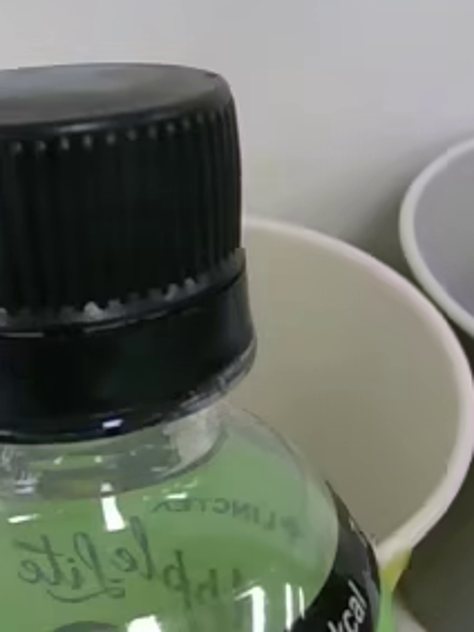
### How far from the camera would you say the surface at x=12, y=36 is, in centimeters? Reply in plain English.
In this image, the depth of the surface at x=12, y=36 is roughly 32.3 cm.

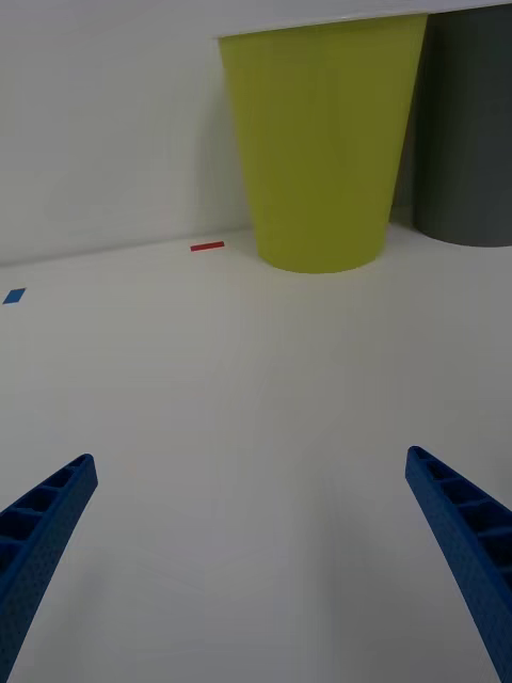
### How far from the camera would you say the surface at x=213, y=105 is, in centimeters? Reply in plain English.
In this image, the depth of the surface at x=213, y=105 is roughly 50.2 cm.

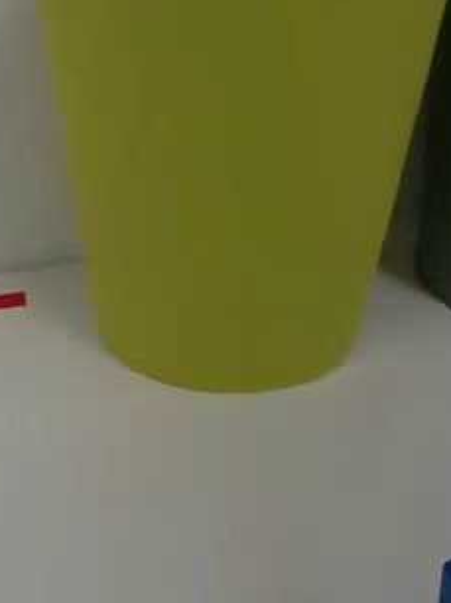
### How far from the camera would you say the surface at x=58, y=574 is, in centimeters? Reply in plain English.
In this image, the depth of the surface at x=58, y=574 is roughly 29.0 cm.

